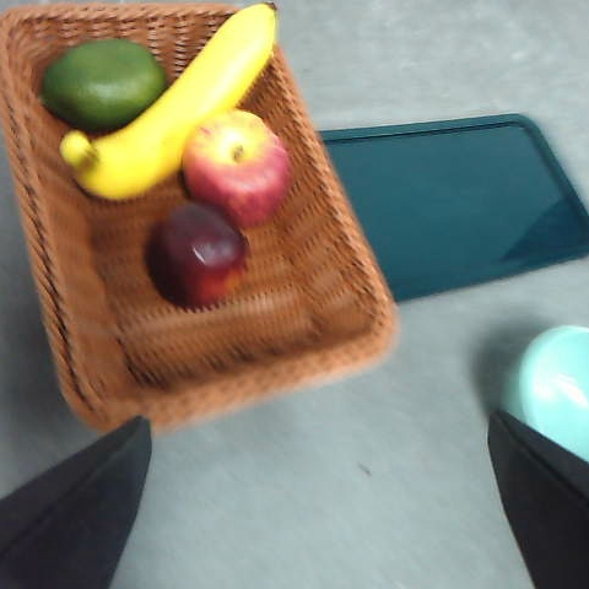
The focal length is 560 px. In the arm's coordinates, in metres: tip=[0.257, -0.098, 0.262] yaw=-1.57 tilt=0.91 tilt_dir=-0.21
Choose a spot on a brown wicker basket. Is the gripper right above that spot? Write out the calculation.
Brown wicker basket: at (311, 309)
Going straight down, the gripper lands at: (220, 546)
Gap right in the image ≈ 0.048 m
Gap up in the image ≈ 0.152 m
Image right, in the arm's axes = (cos(yaw), sin(yaw)) = (cos(-1.57), sin(-1.57)) = (0.001, -1.000)
Image up, in the arm's axes = (-sin(yaw), cos(yaw)) = (1.000, 0.001)
Move = gap right * image right + gap up * image up = 0.048 * (0.001, -1.000) + 0.152 * (1.000, 0.001) = (0.152, -0.048) m
New position = tip + move = (0.257, -0.098) + (0.152, -0.048) = (0.409, -0.146) m
Distance to move = sqrt(0.152^2 + (-0.048)^2) = 0.159 m
Lined up (within 0.02 m)? 0.159 >= 0.02, so no
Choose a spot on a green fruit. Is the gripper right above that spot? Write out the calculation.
Green fruit: at (104, 82)
Going straight down, the gripper lands at: (220, 546)
Gap right in the image ≈ -0.105 m
Gap up in the image ≈ 0.269 m
Image right, in the arm's axes = (cos(yaw), sin(yaw)) = (cos(-1.57), sin(-1.57)) = (0.001, -1.000)
Image up, in the arm's axes = (-sin(yaw), cos(yaw)) = (1.000, 0.001)
Move = gap right * image right + gap up * image up = -0.105 * (0.001, -1.000) + 0.269 * (1.000, 0.001) = (0.269, 0.105) m
New position = tip + move = (0.257, -0.098) + (0.269, 0.105) = (0.526, 0.007) m
Distance to move = sqrt(0.269^2 + 0.105^2) = 0.289 m
Lined up (within 0.02 m)? 0.289 >= 0.02, so no
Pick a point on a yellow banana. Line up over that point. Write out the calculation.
Yellow banana: at (118, 166)
Going straight down, the gripper lands at: (220, 546)
Gap right in the image ≈ -0.086 m
Gap up in the image ≈ 0.200 m
Image right, in the arm's axes = (cos(yaw), sin(yaw)) = (cos(-1.57), sin(-1.57)) = (0.001, -1.000)
Image up, in the arm's axes = (-sin(yaw), cos(yaw)) = (1.000, 0.001)
Move = gap right * image right + gap up * image up = -0.086 * (0.001, -1.000) + 0.200 * (1.000, 0.001) = (0.200, 0.086) m
New position = tip + move = (0.257, -0.098) + (0.200, 0.086) = (0.457, -0.012) m
Distance to move = sqrt(0.200^2 + 0.086^2) = 0.218 m
Lined up already (within 0.02 m)? 0.218 >= 0.02, so no
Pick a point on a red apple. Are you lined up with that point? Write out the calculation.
Red apple: at (234, 162)
Going straight down, the gripper lands at: (220, 546)
Gap right in the image ≈ -0.017 m (as if seen from straight overhead; perspective puts the point's pixel right of the landing spot)
Gap up in the image ≈ 0.214 m
Image right, in the arm's axes = (cos(yaw), sin(yaw)) = (cos(-1.57), sin(-1.57)) = (0.001, -1.000)
Image up, in the arm's axes = (-sin(yaw), cos(yaw)) = (1.000, 0.001)
Move = gap right * image right + gap up * image up = -0.017 * (0.001, -1.000) + 0.214 * (1.000, 0.001) = (0.214, 0.017) m
New position = tip + move = (0.257, -0.098) + (0.214, 0.017) = (0.471, -0.081) m
Distance to move = sqrt(0.214^2 + 0.017^2) = 0.215 m
Lined up (within 0.02 m)? 0.215 >= 0.02, so no
